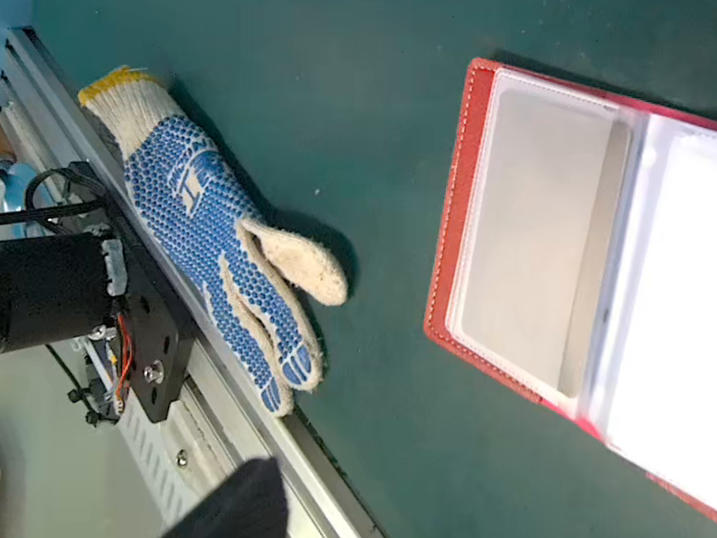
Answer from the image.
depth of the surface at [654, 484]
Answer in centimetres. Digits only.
18.8
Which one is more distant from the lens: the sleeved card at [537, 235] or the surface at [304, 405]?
surface at [304, 405]
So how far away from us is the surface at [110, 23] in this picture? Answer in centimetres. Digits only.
49.9
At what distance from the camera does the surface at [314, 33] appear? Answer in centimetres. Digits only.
30.8
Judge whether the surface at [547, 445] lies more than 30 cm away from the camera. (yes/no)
no
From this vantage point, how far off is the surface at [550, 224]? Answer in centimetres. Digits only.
19.9
